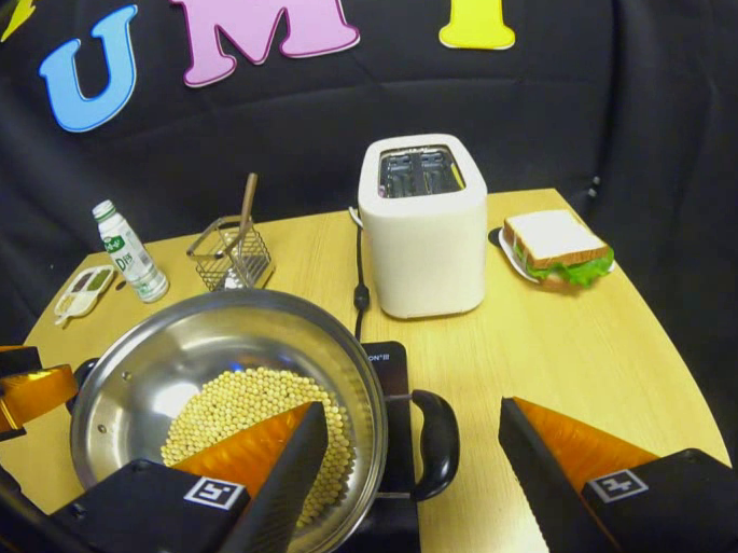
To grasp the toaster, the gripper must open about 11.6 cm.
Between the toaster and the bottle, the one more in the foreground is the toaster.
